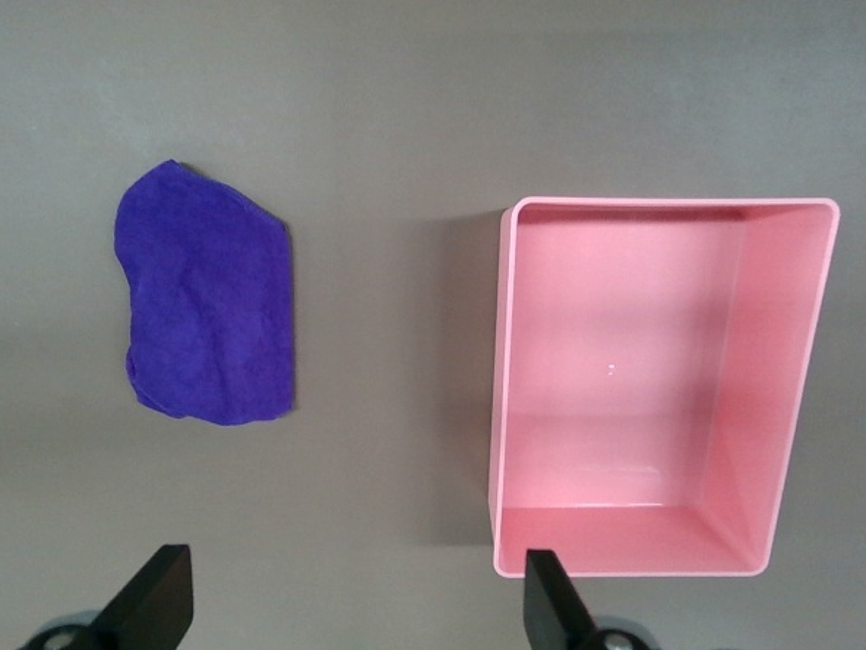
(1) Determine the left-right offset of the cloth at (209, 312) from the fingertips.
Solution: Should be 6.4 inches left.
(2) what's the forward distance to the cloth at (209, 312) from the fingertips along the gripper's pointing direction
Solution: 14.6 inches.
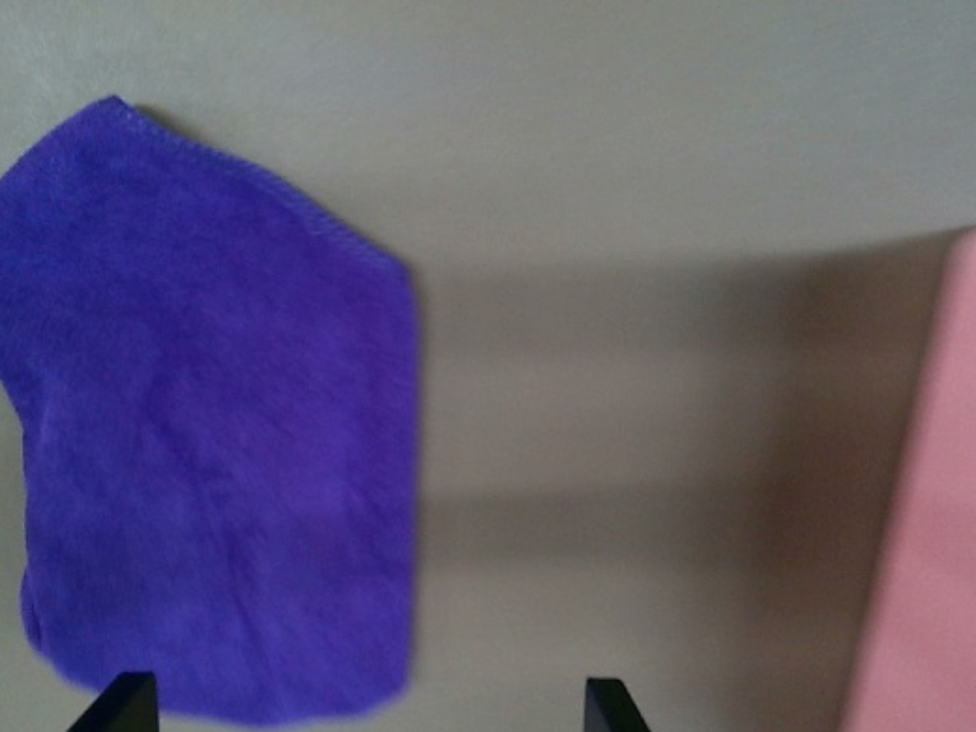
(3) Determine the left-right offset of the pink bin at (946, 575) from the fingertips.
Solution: Should be 8.9 inches right.
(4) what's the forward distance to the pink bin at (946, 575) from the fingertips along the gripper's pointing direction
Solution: 5.1 inches.
